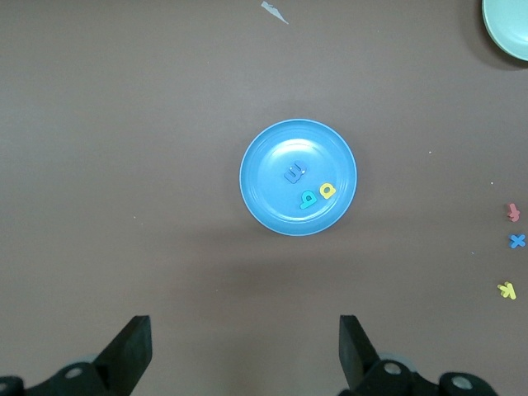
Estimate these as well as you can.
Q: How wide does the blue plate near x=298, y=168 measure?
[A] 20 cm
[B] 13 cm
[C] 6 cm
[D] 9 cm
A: [A]
